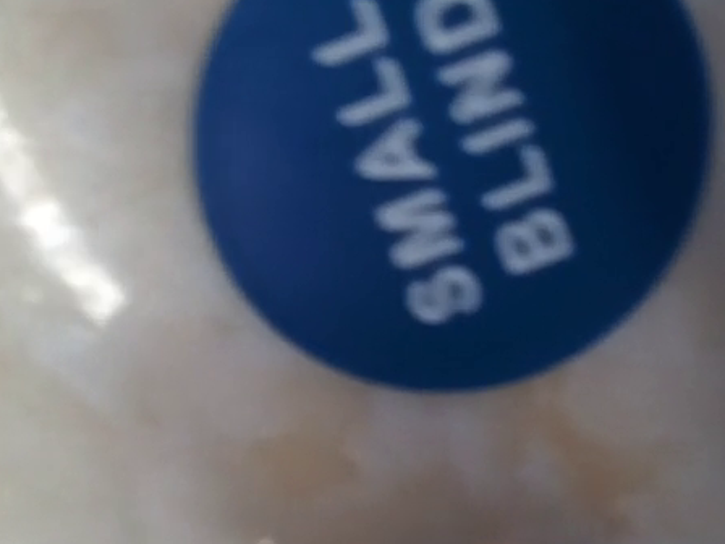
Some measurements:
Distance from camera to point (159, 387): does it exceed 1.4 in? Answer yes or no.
Yes.
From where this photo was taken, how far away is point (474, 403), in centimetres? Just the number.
8.5
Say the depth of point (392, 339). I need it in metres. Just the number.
0.080
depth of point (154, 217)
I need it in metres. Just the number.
0.079
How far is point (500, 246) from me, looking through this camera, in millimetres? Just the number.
77
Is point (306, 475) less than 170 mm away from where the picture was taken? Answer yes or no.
Yes.
